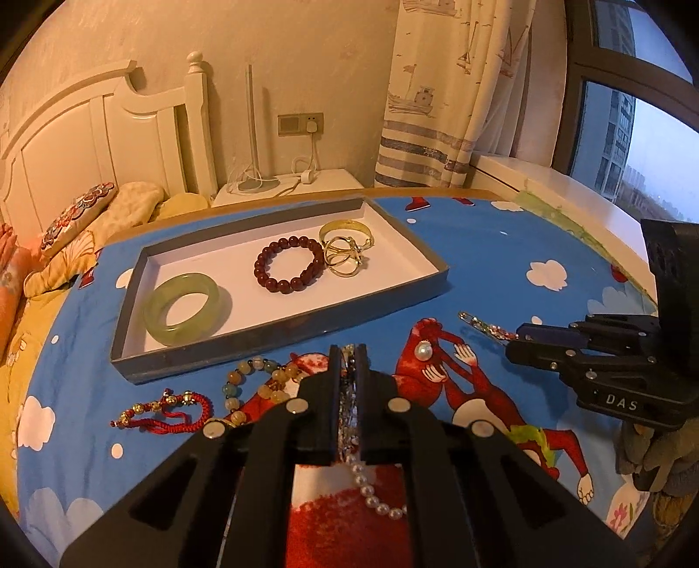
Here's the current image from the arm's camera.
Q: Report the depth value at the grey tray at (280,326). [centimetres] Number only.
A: 18.0
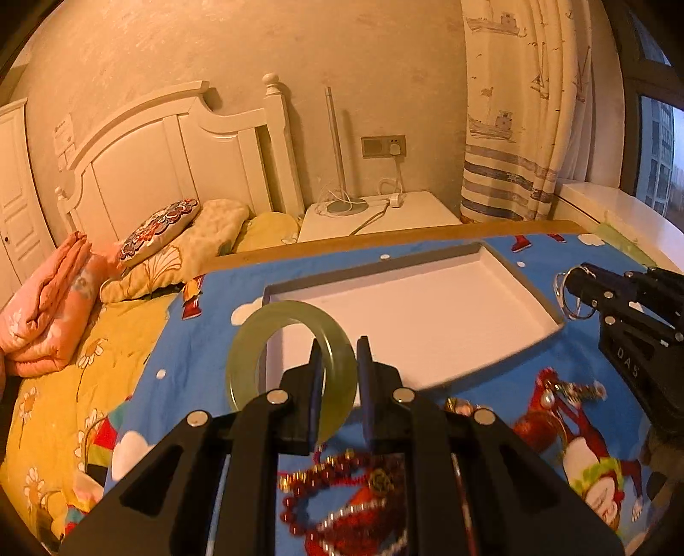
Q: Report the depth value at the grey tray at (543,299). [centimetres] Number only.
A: 22.1
